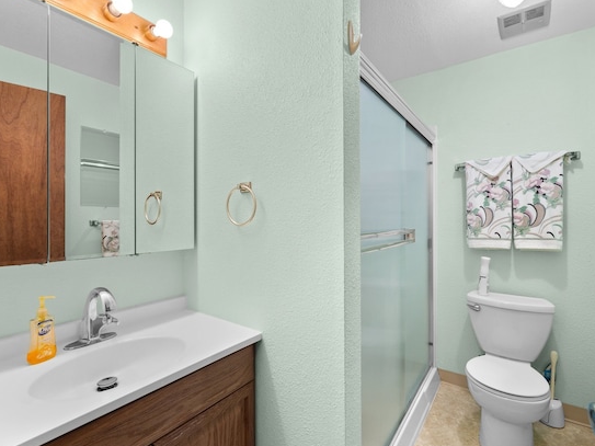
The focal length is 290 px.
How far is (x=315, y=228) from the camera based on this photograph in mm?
890

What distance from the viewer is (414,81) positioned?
2347 mm

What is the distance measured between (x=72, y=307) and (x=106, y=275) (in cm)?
14

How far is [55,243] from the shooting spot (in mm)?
932

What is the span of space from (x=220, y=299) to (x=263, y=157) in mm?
582

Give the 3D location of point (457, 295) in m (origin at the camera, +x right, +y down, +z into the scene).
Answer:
(1.18, 0.53, 2.19)

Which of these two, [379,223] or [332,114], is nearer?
[332,114]

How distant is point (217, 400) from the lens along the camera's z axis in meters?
0.87

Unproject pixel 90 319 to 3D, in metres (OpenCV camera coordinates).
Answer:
(-0.69, 0.32, 0.96)

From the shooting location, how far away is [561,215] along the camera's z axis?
1.80 meters

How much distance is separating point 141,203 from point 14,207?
0.36 metres

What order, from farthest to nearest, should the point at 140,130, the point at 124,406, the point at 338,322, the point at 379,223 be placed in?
the point at 379,223, the point at 140,130, the point at 338,322, the point at 124,406

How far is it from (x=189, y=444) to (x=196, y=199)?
85cm

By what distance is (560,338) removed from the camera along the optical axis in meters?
1.87

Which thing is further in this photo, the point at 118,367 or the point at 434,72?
the point at 434,72

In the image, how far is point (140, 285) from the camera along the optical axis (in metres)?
1.20

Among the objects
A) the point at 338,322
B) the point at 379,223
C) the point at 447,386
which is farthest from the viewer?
the point at 447,386

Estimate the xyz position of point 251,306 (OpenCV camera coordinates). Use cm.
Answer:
(-17, 30, 105)

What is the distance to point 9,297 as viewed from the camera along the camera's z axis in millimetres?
883

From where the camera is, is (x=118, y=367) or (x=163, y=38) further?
(x=163, y=38)

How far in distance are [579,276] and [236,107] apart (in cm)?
219

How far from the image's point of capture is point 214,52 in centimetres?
119

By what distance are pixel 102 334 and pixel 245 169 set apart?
0.76 meters
